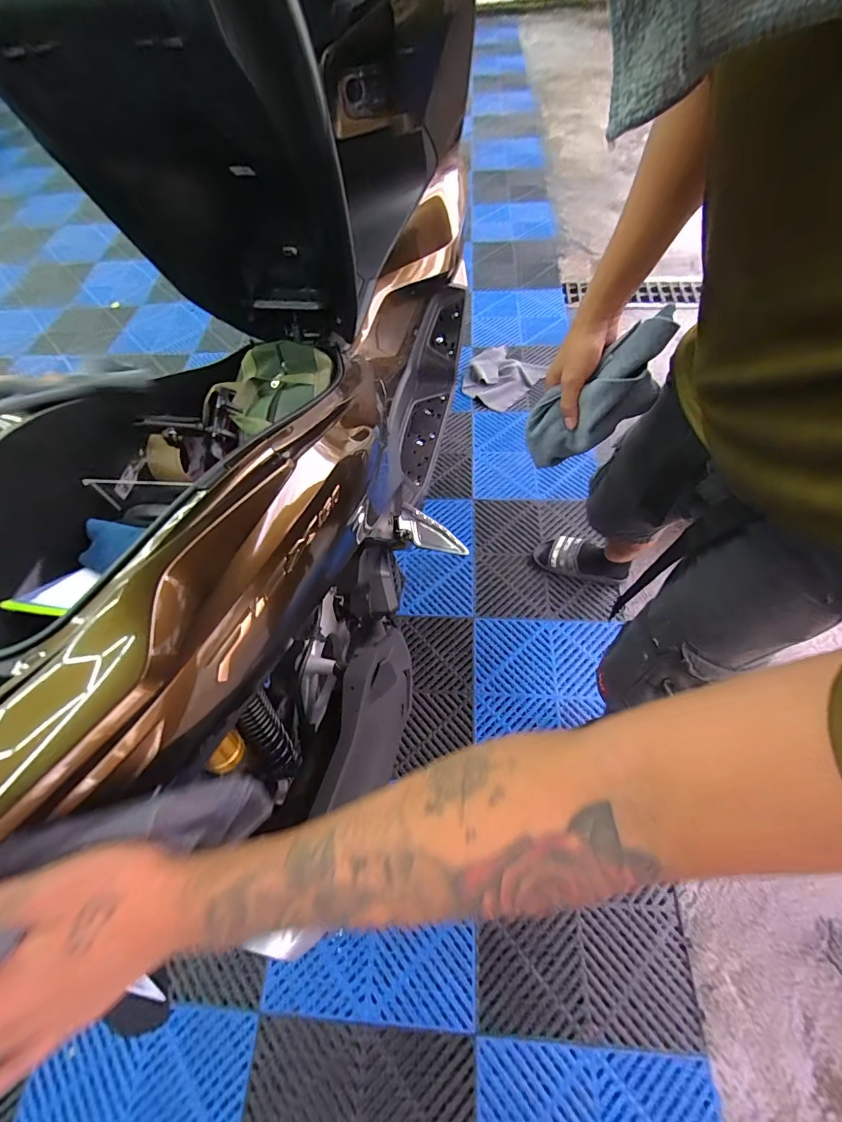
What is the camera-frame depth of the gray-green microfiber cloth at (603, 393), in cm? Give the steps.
Opposite edges: (526, 442), (679, 326)
Real span across the line of sight ≈ 23.4 cm
Span in pixels = √((679 - 526)² + (442 - 326)²) = 192 px
Focal length ≈ 430 px
Distance from the camera = focal length × real span / span in pixels = 430 × 23.4 / 192 = 52.4 cm
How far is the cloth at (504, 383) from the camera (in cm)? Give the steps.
Opposite edges: (468, 363), (529, 392)
Real span across the line of sight ≈ 25.7 cm
Span in pixels = √((529 - 468)² + (392 - 363)²) = 68 px
Distance from the camera = focal length × real span / span in pixels = 430 × 25.7 / 68 = 162.5 cm
